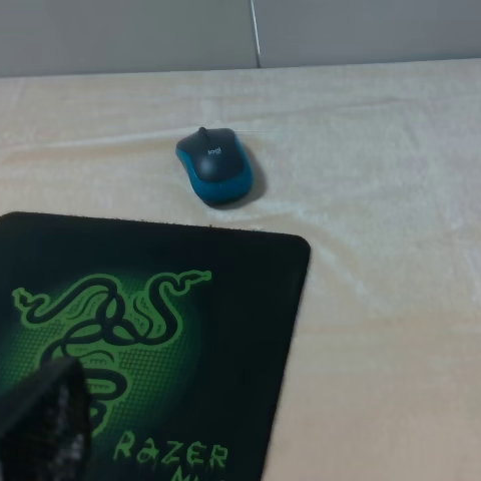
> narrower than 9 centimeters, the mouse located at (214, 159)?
yep
